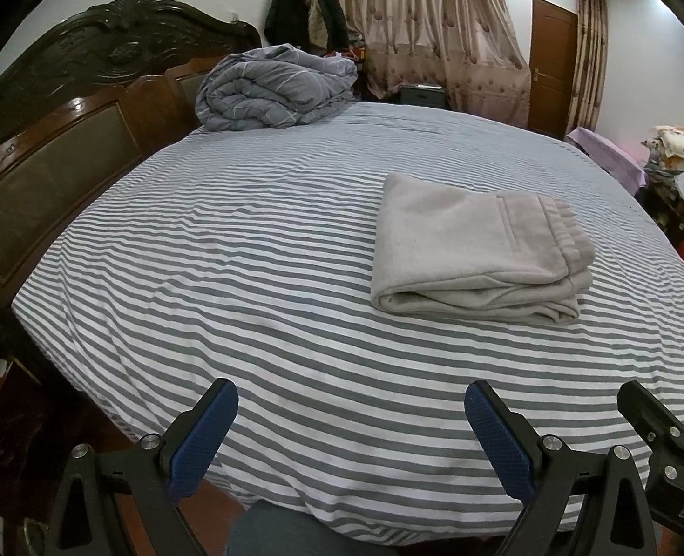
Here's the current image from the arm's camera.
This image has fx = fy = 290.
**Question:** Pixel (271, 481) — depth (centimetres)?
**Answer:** 20.5 centimetres

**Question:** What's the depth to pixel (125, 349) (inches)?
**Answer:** 11.3 inches

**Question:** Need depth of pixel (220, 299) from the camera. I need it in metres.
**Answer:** 0.326 metres

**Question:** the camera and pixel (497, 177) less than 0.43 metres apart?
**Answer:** No

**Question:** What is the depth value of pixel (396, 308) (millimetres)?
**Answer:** 297 millimetres

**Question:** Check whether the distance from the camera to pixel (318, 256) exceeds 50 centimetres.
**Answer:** No

